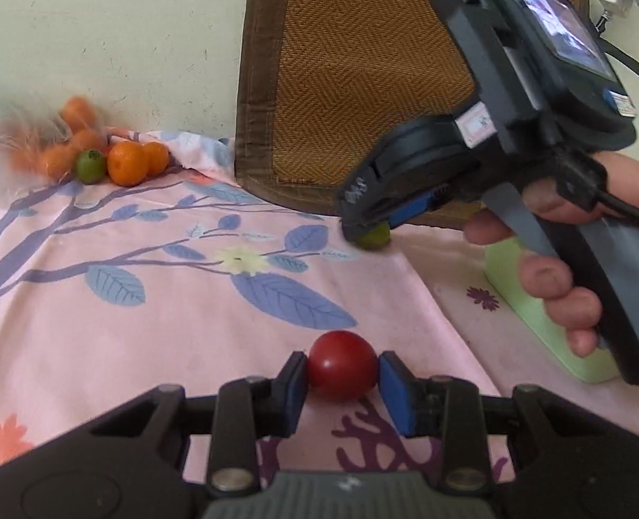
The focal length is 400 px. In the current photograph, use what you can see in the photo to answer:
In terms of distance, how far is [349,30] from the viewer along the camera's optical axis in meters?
0.33

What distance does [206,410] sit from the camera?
9.8cm

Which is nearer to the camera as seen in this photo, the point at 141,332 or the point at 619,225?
the point at 619,225

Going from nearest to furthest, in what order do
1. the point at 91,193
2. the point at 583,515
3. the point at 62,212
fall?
1. the point at 583,515
2. the point at 62,212
3. the point at 91,193

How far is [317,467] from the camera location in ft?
0.44

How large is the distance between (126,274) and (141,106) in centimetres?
22.8

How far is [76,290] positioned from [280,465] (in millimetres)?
138

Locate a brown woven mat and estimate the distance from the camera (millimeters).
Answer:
[382, 64], 348 millimeters

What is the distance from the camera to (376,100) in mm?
368

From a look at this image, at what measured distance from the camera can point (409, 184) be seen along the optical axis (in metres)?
0.18

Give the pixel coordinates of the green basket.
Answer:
(525,297)

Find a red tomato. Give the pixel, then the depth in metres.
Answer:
(342,370), 0.139 metres

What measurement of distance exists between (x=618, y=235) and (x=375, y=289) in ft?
0.49

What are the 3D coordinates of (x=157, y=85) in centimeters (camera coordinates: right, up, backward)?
(-16.2, 17.1, -33.9)

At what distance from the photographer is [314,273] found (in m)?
0.24

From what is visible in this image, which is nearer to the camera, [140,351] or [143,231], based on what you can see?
[140,351]

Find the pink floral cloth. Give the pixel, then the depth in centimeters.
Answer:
[127,329], 17.0 centimeters

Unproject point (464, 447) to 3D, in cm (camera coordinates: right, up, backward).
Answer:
(2.7, -3.6, -6.6)

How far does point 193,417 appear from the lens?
9.5 centimetres

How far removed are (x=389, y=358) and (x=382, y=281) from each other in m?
0.12

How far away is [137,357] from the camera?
158 millimetres
